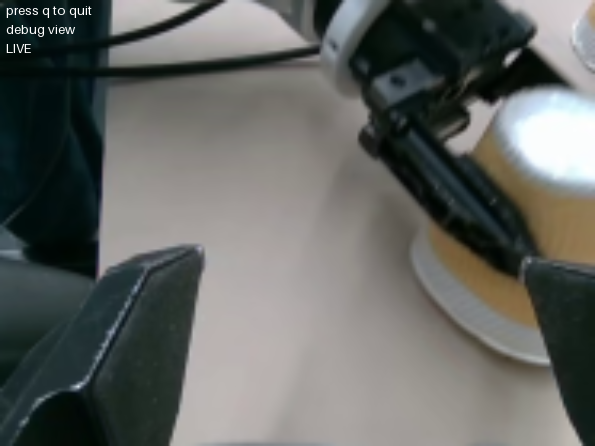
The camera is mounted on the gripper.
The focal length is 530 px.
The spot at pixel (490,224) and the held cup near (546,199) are 2.0 cm apart.
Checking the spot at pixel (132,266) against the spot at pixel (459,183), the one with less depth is the spot at pixel (132,266).
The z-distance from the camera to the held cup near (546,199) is 16.9 cm.
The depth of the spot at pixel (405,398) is 20.6 cm.
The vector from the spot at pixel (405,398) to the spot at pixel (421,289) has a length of 5.1 cm.
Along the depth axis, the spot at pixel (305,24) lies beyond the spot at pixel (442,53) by 5.5 cm.
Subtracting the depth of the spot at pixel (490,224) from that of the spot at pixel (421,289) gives 6.3 cm.
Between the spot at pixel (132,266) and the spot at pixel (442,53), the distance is 14.9 cm.
